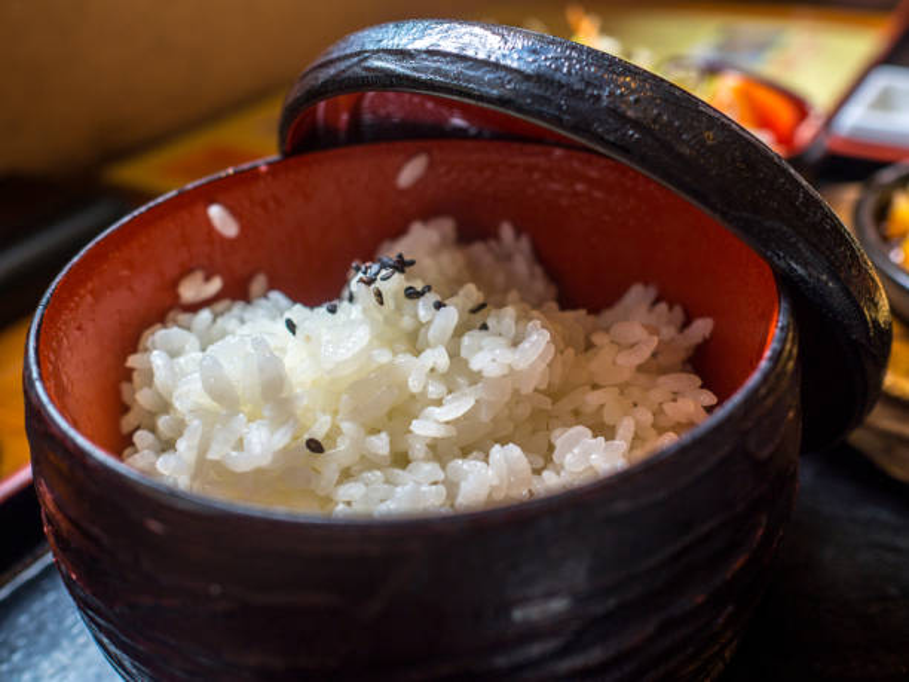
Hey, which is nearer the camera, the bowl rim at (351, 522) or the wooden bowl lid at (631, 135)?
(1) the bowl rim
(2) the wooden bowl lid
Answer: (1)
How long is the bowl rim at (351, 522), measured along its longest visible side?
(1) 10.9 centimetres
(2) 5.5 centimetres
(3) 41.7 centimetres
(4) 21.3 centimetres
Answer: (1)
